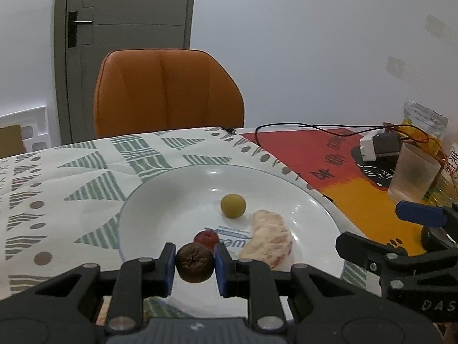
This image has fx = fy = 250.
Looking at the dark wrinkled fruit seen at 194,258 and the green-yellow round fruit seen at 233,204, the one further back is the green-yellow round fruit.
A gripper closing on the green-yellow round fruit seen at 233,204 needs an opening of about 27 mm.
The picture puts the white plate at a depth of 266 mm.
